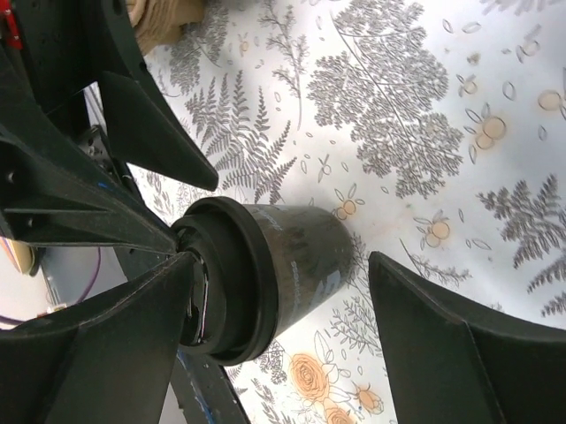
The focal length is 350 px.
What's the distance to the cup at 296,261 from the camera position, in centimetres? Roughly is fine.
18 cm
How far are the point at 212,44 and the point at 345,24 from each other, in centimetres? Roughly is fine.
14 cm
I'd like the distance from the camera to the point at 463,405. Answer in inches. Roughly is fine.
3 in
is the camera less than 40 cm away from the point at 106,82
yes
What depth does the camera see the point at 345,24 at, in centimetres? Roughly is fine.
22 cm
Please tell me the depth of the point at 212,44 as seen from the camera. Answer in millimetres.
316 mm
